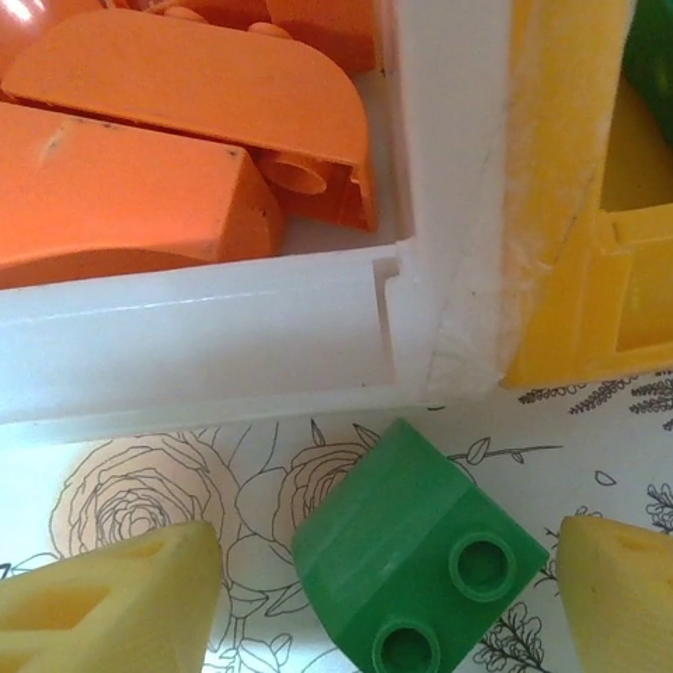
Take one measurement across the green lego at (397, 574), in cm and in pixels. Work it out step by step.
Actual span ≈ 3.1 cm
Opposite edges: (335, 643), (477, 487)
Span in the image = √((477 − 335)² + (643 − 487)²) = 211 px
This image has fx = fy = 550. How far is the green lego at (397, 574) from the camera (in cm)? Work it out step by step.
Distance from the camera = focal length × actual span ÷ span in the image = 550 × 3.1 ÷ 211 = 8.1 cm
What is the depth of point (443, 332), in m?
0.068
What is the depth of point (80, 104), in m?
0.089
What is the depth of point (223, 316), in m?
0.072
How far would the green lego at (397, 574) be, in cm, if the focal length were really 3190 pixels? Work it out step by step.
Distance from the camera = focal length × actual span ÷ span in the image = 3190 × 3.1 ÷ 211 = 46.9 cm
